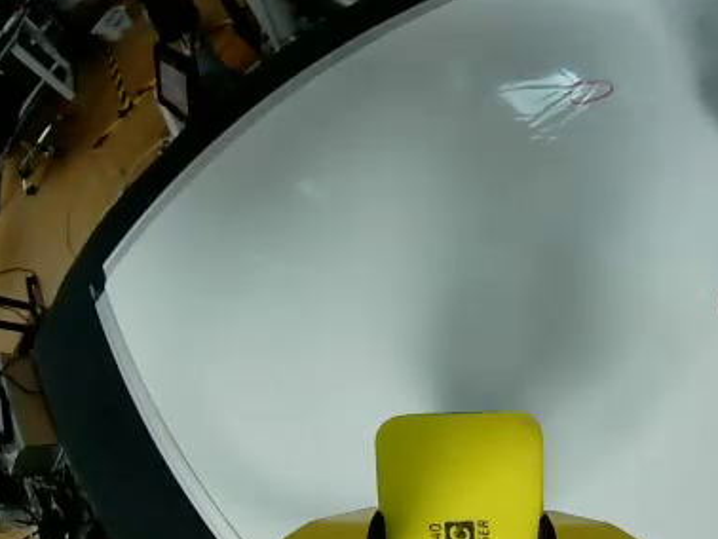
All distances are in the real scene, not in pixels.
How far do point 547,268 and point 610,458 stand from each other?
0.110m

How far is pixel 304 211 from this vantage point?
24.7cm

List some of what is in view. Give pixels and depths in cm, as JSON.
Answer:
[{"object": "yellow eraser", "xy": [456, 522], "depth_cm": 8.4}]

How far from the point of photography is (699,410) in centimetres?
15.1

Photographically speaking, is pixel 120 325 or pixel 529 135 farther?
pixel 120 325

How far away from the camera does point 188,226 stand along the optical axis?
0.273 metres

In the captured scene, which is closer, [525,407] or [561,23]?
[525,407]

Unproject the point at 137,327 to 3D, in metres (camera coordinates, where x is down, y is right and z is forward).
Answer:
(0.033, -0.168, 0.265)

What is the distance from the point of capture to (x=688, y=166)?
190 mm

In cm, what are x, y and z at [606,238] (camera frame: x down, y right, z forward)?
(-2.2, 13.6, 19.3)

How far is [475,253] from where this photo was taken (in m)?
0.211

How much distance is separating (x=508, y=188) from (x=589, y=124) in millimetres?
77

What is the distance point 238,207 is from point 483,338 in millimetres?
179

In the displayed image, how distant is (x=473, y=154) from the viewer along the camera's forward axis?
0.228 m

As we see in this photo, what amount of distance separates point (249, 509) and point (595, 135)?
1.036 ft

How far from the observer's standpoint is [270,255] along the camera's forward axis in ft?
0.805

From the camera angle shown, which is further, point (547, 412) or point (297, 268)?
point (297, 268)

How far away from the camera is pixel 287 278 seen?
0.237 metres
